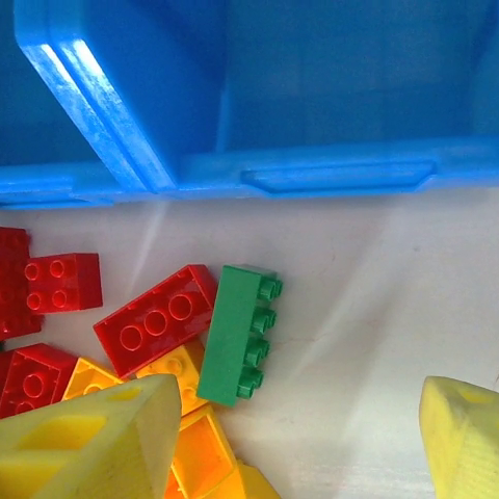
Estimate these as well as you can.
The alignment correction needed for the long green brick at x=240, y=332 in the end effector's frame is 3 cm left and 5 cm down.
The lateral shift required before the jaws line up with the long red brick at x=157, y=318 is 7 cm left.
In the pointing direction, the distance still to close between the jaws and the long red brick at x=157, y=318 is 10 cm.
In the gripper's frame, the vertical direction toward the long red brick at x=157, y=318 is down.
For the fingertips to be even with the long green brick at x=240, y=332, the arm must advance 8 cm.
